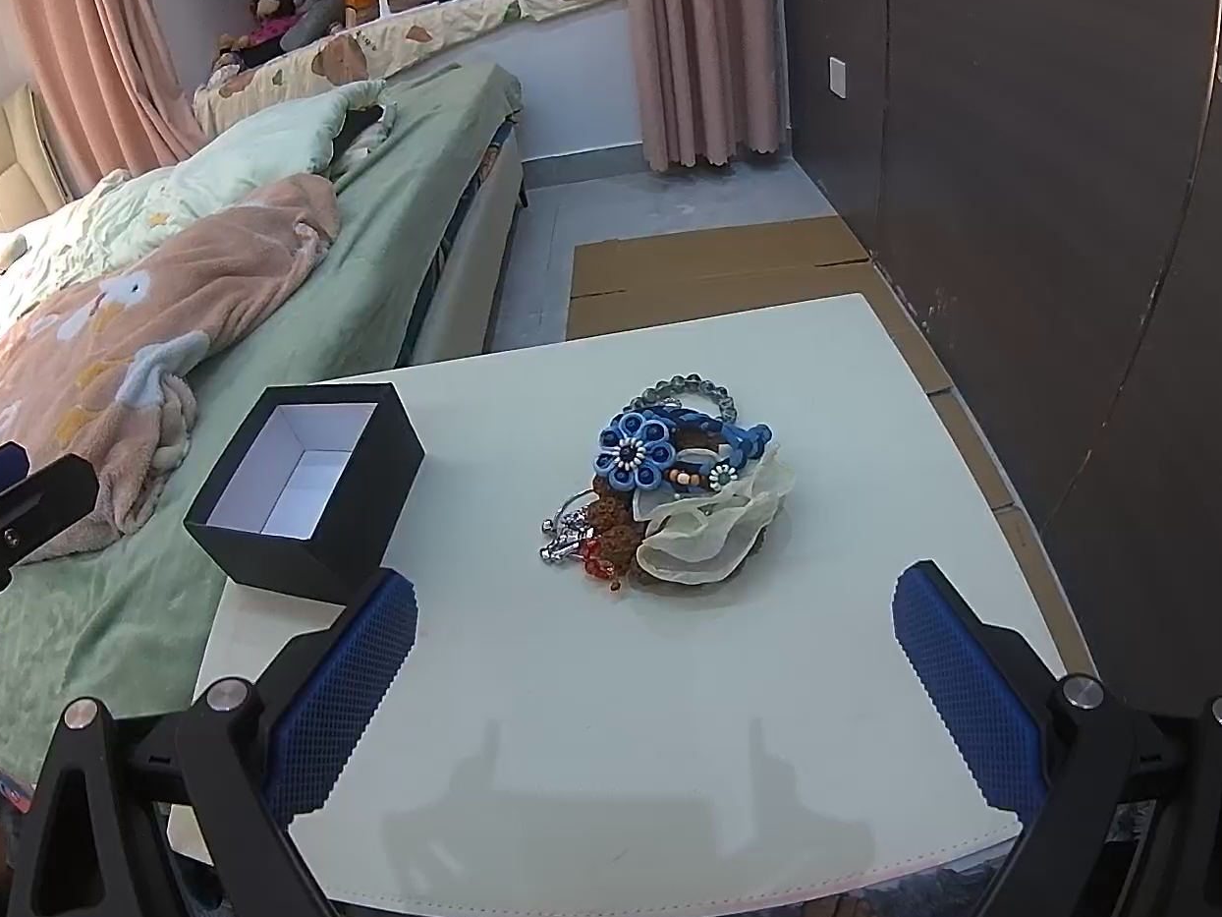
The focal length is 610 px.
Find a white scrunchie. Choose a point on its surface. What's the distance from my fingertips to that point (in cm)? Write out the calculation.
Where the fingertips would meet: pixel (657, 561), depth ≈ 12.9 cm
White scrunchie: pixel (699, 539), depth ≈ 26.2 cm
Forward = object depth − fingertip depth = 26.2 − 12.9 = 13.3 cm
Right of the fingertips ≈ 2.0 cm
Down from the fingertips ≈ 2.7 cm
Total distance = √(forward² + right² + down²) = √(13.3² + 2.0² + 2.7²) = 13.7 cm
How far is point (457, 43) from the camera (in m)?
1.508
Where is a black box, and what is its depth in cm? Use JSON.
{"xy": [296, 508], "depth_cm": 34.0}
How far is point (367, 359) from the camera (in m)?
0.580
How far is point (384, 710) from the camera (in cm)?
24.1
